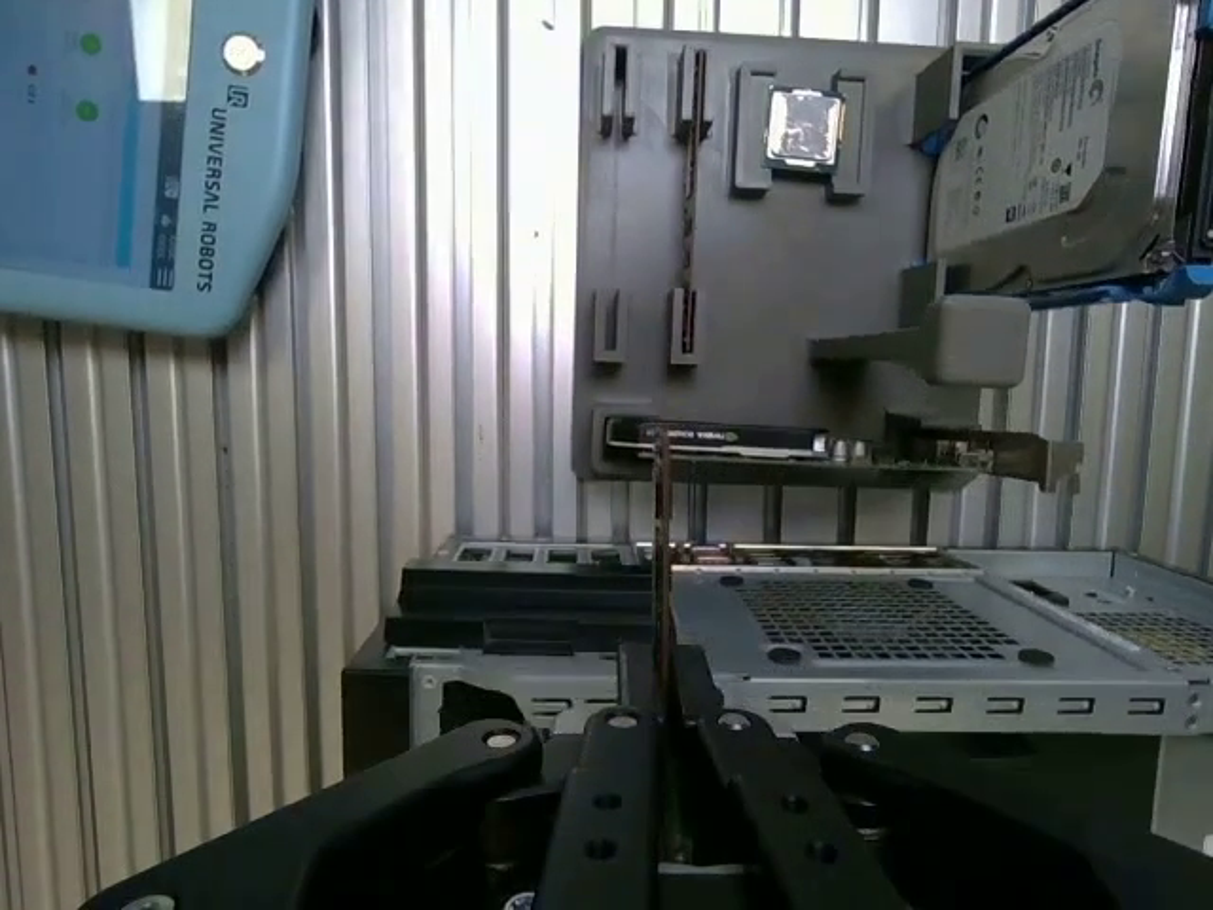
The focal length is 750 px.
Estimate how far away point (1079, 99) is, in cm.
26.0
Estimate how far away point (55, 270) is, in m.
0.330
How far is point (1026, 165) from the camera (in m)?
0.288
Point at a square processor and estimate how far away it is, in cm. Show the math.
Location: (802, 114)
Edge pixels: (799, 172), (809, 89)
Size in the image = sqrt((809 - 799)^2 + (172 - 89)^2) = 84 px
Physical size ≈ 3.7 cm
Depth = focal length * physical size / size in the image = 750 * 3.7 / 84 = 33.0 cm
